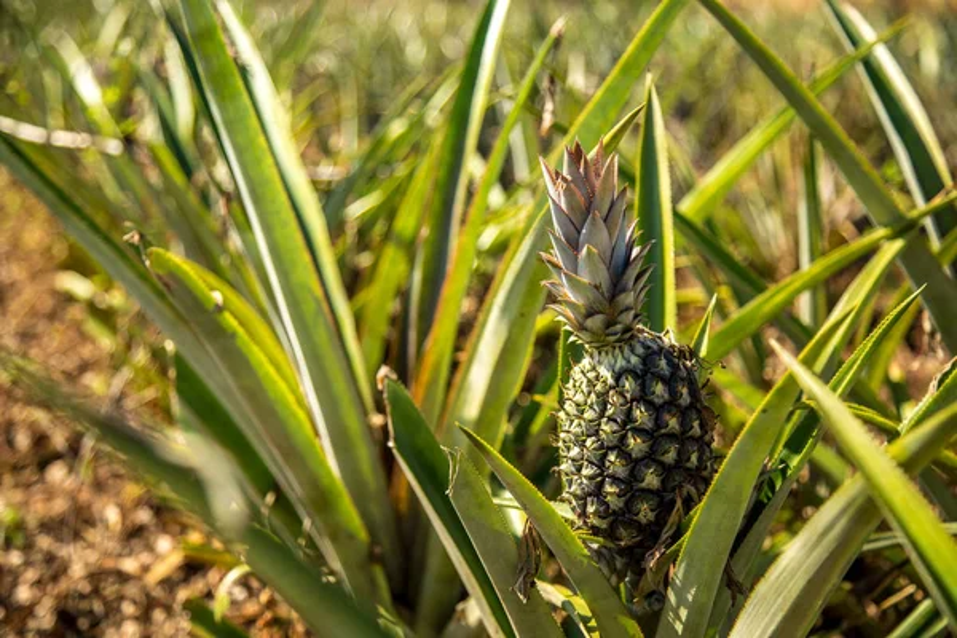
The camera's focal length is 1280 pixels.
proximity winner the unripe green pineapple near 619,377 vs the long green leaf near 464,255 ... unripe green pineapple
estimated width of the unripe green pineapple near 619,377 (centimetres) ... 8
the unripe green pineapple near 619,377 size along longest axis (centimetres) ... 27
